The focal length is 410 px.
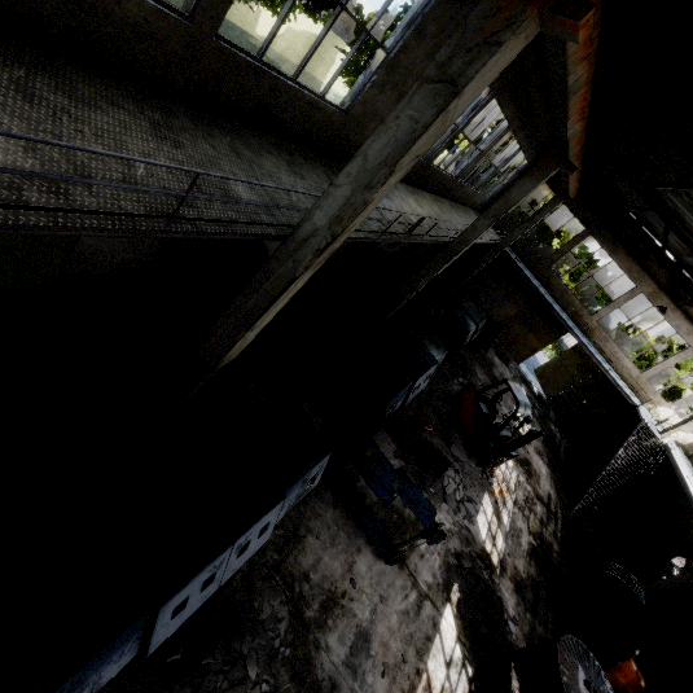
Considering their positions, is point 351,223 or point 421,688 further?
point 421,688

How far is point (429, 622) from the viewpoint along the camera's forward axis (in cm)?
872

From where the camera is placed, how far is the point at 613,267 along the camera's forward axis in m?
65.6

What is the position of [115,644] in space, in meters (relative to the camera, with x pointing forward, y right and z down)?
(3.78, -2.13, 2.75)

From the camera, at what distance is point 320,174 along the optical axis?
8.24 metres

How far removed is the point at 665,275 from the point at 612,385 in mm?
6470

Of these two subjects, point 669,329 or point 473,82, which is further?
point 669,329

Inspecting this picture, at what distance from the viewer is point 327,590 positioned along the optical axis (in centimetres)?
753

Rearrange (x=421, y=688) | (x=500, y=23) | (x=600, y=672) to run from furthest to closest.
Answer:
(x=600, y=672) > (x=421, y=688) > (x=500, y=23)

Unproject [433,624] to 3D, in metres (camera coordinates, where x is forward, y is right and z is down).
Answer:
(8.75, 1.83, 5.91)

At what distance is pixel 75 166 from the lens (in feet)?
11.9

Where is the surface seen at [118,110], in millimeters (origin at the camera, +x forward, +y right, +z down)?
(4615, -2536, -2619)

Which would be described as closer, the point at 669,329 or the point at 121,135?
the point at 121,135

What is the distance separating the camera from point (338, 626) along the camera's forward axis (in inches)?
286

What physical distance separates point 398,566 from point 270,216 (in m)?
7.75

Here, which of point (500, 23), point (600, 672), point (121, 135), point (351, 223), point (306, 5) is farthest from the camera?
point (306, 5)

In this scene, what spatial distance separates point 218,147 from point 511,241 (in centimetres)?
1912

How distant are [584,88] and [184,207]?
6.81m

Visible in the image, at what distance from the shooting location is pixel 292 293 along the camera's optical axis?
20.3 feet

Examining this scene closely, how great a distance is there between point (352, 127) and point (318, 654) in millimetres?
10178

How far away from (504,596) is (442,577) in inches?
102

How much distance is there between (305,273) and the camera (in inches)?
230

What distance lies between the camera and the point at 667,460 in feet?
76.8
